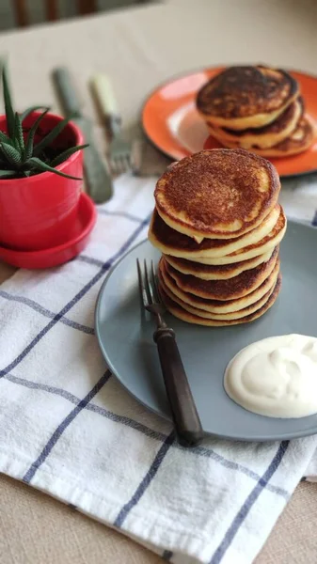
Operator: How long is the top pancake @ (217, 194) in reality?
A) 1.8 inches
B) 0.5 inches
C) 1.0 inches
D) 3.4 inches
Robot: D
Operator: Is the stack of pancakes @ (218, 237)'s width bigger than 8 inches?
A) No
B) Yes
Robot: A
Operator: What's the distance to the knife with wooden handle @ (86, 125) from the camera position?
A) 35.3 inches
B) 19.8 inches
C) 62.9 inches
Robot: A
